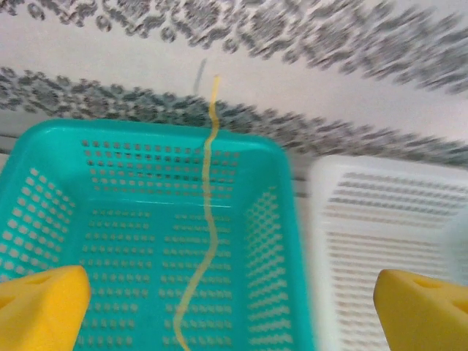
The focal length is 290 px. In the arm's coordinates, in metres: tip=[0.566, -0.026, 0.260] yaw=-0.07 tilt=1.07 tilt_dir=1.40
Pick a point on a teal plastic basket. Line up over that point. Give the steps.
Teal plastic basket: pixel (44, 146)
Where the gripper would land: (187, 343)
Error right in the picture ≈ -0.157 m
Error up in the picture ≈ 0.155 m
Picture right, in the arm's axes = (cos(yaw), sin(yaw)) = (cos(-0.07), sin(-0.07)) = (0.998, -0.070)
Picture up, in the arm's axes = (-sin(yaw), cos(yaw)) = (0.070, 0.998)
Move = error right × picture right + error up × picture up = -0.157 × (0.998, -0.070) + 0.155 × (0.070, 0.998) = (-0.146, 0.166) m
Goal = tip + move = (0.566, -0.026) + (-0.146, 0.166) = (0.420, 0.140) m
Distance to move = √((-0.146)² + 0.166²) = 0.221 m
Lined up before the move (within 0.02 m)? 0.221 ≥ 0.02, so no
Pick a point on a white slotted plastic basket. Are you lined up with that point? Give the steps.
White slotted plastic basket: pixel (380, 219)
Where the gripper would land: (187, 343)
Error right in the picture ≈ 0.236 m
Error up in the picture ≈ 0.143 m
Picture right, in the arm's axes = (cos(yaw), sin(yaw)) = (cos(-0.07), sin(-0.07)) = (0.998, -0.070)
Picture up, in the arm's axes = (-sin(yaw), cos(yaw)) = (0.070, 0.998)
Move = error right × picture right + error up × picture up = 0.236 × (0.998, -0.070) + 0.143 × (0.070, 0.998) = (0.246, 0.126) m
Goal = tip + move = (0.566, -0.026) + (0.246, 0.126) = (0.812, 0.100) m
Distance to move = √(0.246² + 0.126²) = 0.276 m
Lined up (within 0.02 m)? 0.276 ≥ 0.02, so no
